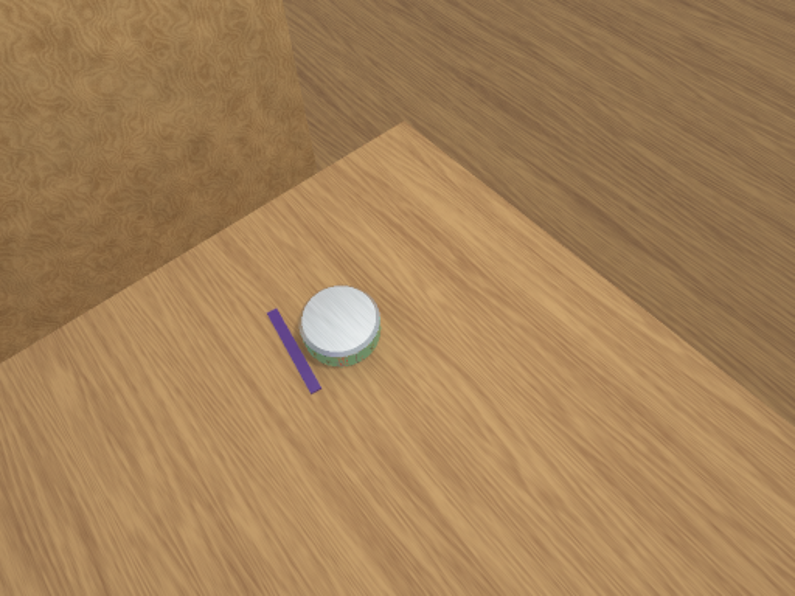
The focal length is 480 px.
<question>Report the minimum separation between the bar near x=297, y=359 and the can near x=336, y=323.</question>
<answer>about 0.7 cm</answer>
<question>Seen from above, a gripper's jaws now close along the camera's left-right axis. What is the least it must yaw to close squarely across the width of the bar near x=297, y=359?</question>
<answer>about 32°</answer>
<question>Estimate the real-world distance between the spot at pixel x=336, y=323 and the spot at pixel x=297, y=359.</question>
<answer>about 5.9 cm</answer>
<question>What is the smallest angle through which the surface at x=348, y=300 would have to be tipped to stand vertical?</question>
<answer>about 90°</answer>
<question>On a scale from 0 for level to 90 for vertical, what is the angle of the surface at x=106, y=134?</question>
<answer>about 90°</answer>
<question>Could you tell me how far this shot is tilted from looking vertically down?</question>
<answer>about 29°</answer>
